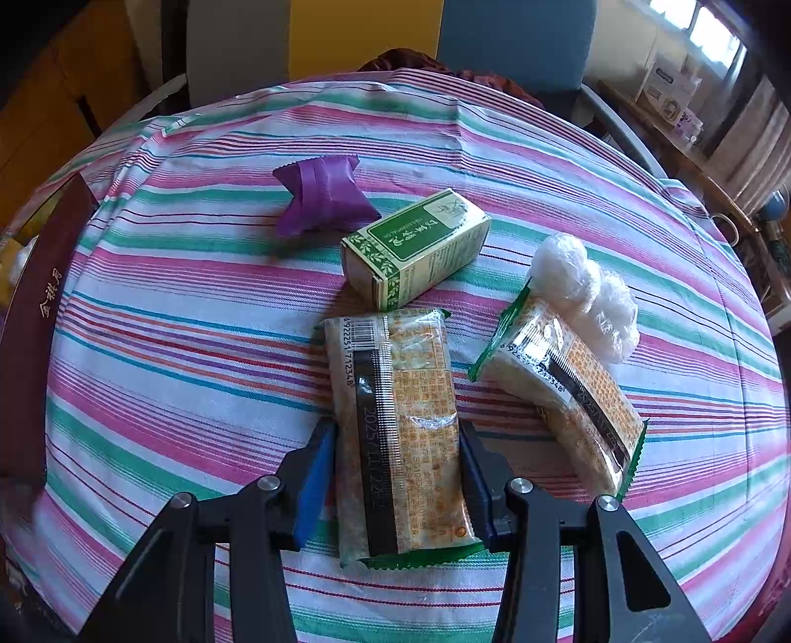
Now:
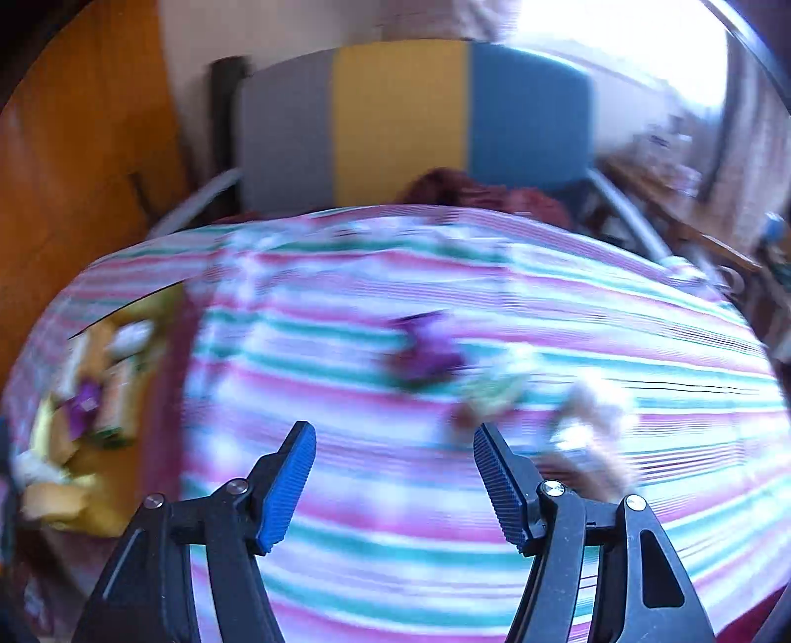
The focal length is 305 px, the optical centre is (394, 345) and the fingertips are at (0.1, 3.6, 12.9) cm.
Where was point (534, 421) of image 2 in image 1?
[474, 315]
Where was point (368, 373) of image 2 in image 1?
[235, 240]
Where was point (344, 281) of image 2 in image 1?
[244, 141]
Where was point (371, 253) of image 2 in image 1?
[284, 111]
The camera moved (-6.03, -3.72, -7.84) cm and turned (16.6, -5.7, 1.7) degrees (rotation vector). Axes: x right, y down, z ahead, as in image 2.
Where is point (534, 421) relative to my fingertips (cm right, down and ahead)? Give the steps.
In image 1: (474, 315)
Lens distortion: too large to triangulate
Depth ≈ 22.4 cm
Right of the camera ≈ 11.5 cm
Down from the camera ≈ 6.2 cm
From the fingertips = (right, down, depth) - fingertips = (11.5, 6.2, 22.4) - (0.1, 3.6, 12.9) = (11.4, 2.6, 9.5) cm
If I closed now, would that point be between the fingertips? no
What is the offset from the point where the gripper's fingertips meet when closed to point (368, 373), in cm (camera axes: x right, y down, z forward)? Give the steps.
In image 1: (235, 240)
Lens distortion: too large to triangulate
Depth ≈ 25.9 cm
Right of the camera = (x - centre x) × depth / focal length = (368 - 394) × 25.9 / 305 = -2.2 cm
Down from the camera = (y - centre y) × depth / focal length = (373 - 345) × 25.9 / 305 = 2.4 cm
From the fingertips = (right, down, depth) - fingertips = (-2.2, 2.4, 25.9) - (0.1, 3.6, 12.9) = (-2.3, -1.2, 13.0) cm
If I closed now, would that point be between the fingertips? no
